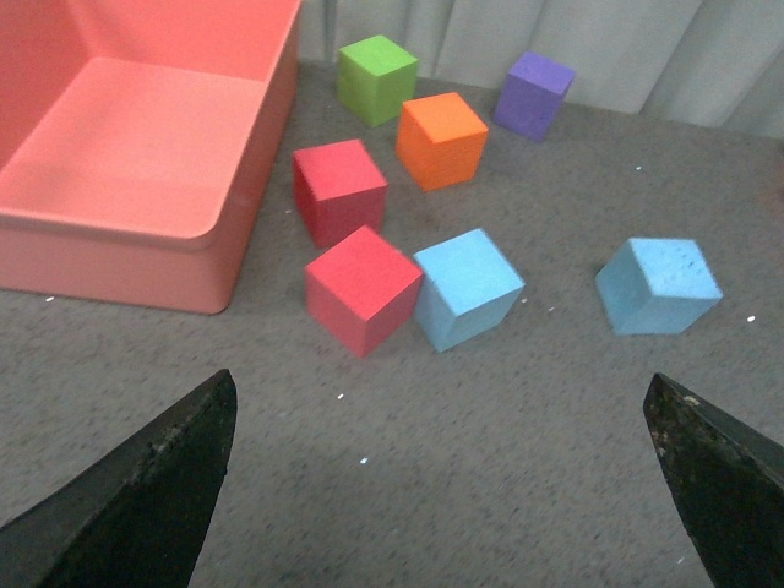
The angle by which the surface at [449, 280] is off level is 1 degree.
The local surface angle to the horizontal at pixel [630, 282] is 89 degrees.
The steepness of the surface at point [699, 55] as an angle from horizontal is 86 degrees.
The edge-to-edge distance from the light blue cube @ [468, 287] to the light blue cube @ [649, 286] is 9.9 cm.
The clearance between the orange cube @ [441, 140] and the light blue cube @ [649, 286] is 15.3 cm.
